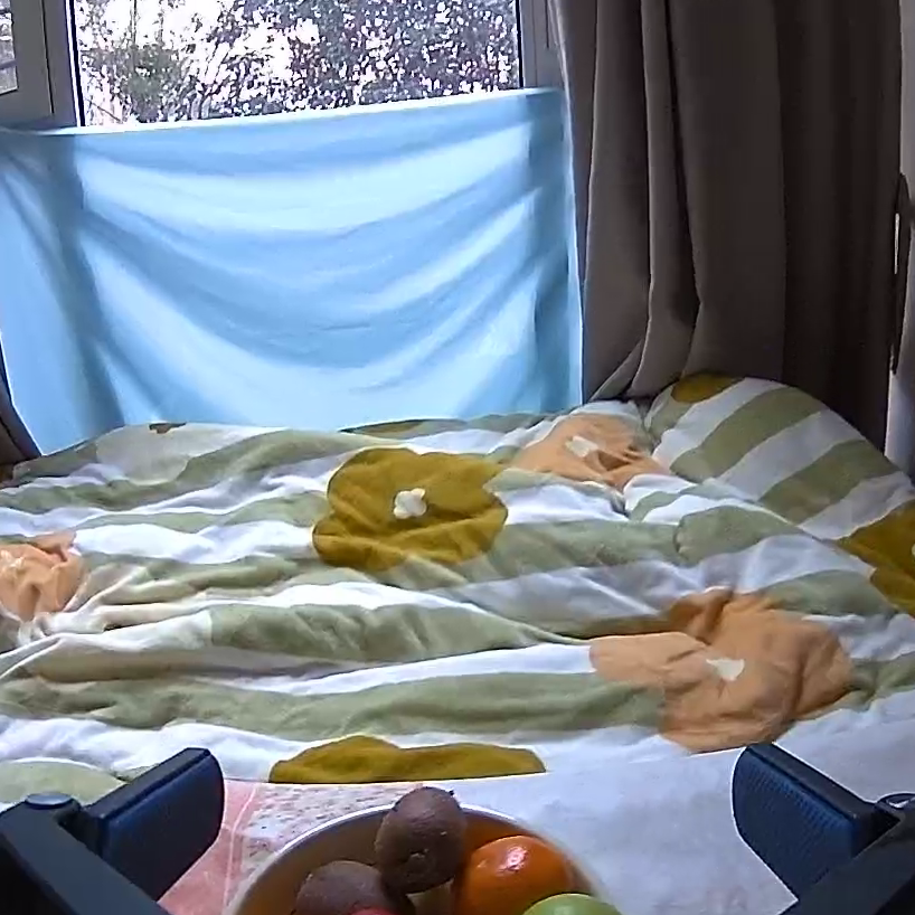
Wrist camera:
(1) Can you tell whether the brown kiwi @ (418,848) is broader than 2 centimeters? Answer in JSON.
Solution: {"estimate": true}
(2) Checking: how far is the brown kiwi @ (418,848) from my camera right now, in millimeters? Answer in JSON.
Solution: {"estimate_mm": 392}
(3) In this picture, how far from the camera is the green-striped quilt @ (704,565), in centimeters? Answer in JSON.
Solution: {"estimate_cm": 98.6}
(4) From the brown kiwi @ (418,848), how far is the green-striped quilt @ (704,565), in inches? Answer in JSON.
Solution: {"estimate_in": 26.8}
